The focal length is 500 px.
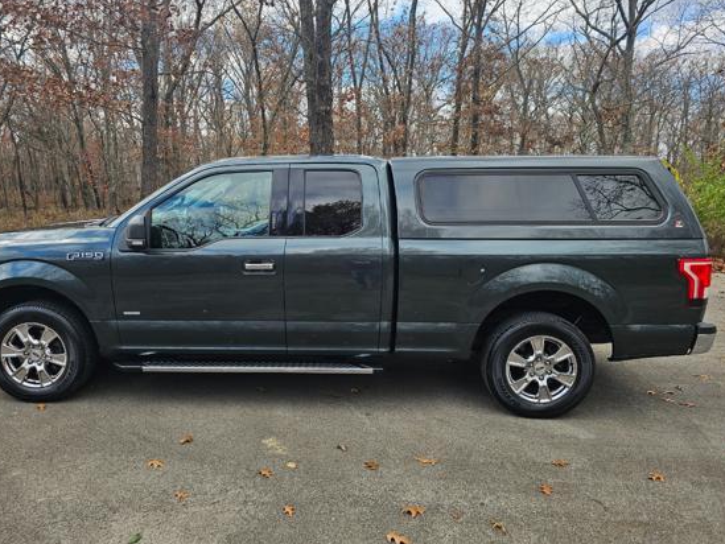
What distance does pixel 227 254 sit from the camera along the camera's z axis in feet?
12.5

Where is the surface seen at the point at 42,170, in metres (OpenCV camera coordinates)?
(-31.95, -10.08, 48.22)

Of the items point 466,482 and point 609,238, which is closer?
point 466,482

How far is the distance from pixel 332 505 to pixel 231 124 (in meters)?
34.3

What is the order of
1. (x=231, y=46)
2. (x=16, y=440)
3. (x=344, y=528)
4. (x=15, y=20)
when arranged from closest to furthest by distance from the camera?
(x=344, y=528), (x=16, y=440), (x=15, y=20), (x=231, y=46)

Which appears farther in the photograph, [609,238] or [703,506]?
[609,238]

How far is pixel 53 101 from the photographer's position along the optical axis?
1239 cm

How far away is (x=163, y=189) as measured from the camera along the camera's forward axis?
391 centimetres

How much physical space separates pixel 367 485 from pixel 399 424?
823 millimetres

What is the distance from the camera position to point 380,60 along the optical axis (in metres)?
24.3

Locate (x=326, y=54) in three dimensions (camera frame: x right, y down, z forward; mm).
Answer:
(-675, -4062, 9255)

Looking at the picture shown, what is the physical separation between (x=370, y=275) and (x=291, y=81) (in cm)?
2297

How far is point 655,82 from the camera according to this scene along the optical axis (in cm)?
3062

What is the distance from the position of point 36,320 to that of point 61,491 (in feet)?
5.43

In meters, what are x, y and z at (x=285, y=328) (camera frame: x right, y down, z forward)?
(-0.61, 0.44, 3.91)

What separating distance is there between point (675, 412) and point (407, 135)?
2074 centimetres

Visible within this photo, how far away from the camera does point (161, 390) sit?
14.1 ft

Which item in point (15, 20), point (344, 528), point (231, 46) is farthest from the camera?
point (231, 46)

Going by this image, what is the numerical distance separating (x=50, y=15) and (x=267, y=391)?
12.0 metres

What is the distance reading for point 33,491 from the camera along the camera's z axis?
9.20 ft

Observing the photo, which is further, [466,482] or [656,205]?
[656,205]

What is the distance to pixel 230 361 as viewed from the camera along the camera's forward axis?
405 cm

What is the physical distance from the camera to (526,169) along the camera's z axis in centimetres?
389
